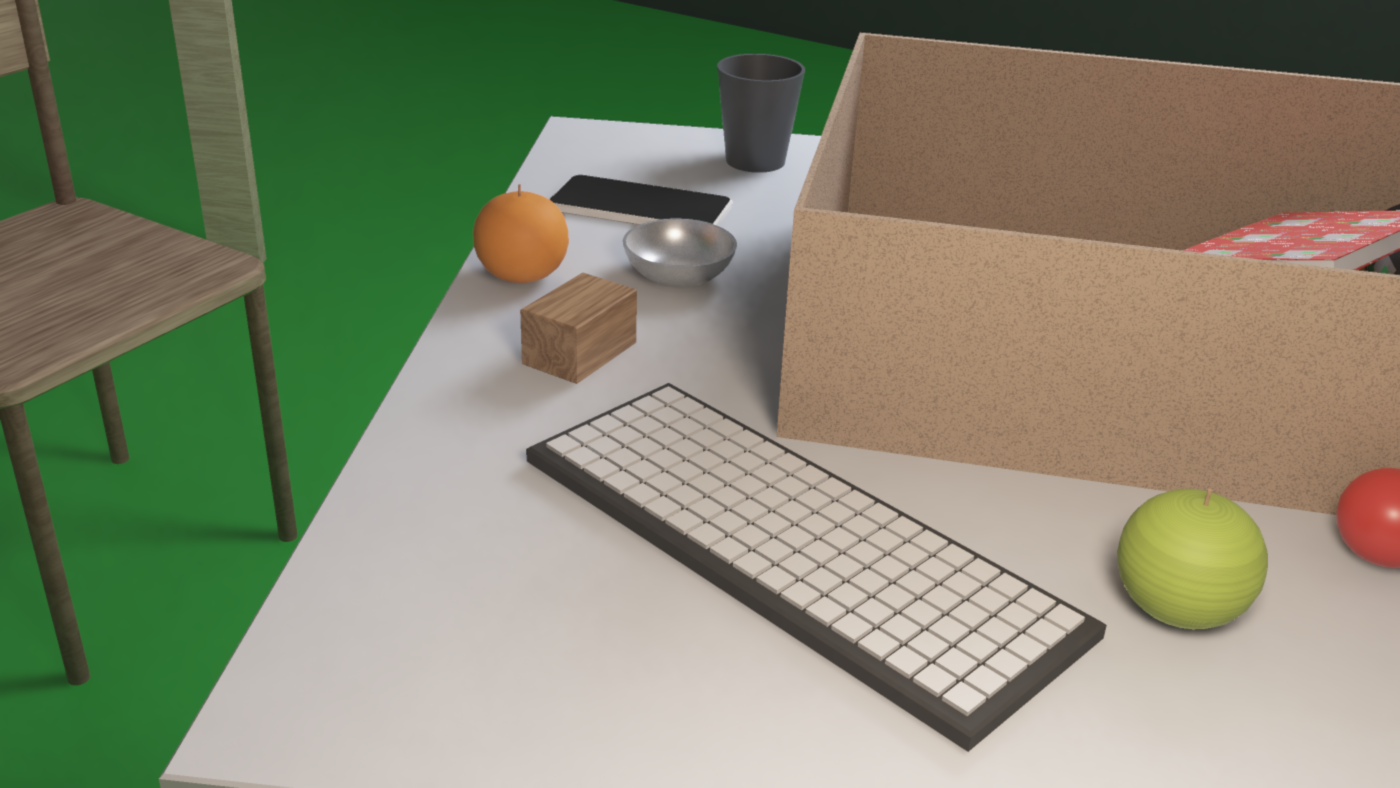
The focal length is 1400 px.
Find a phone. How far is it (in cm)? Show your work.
Position in the image: (637, 201)
Edge pixels: (557, 191), (724, 216)
Size in the image = √((724 − 557)² + (216 − 191)²) = 169 px
Physical size ≈ 16.1 cm
Depth = focal length × physical size / size in the image = 1400 × 16.1 / 169 = 133.4 cm
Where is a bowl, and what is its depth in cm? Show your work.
Position in the image: (679, 250)
Edge pixels: (625, 253), (734, 253)
Size in the image = 734 − 625 = 109 px
Physical size ≈ 9.2 cm
Depth = focal length × physical size / size in the image = 1400 × 9.2 / 109 = 118.2 cm
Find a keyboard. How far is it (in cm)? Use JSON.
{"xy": [824, 560], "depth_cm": 82.4}
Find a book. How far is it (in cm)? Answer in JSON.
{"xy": [1313, 239], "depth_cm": 103.0}
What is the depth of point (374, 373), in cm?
258.9
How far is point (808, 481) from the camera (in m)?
0.89
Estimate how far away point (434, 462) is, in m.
0.93
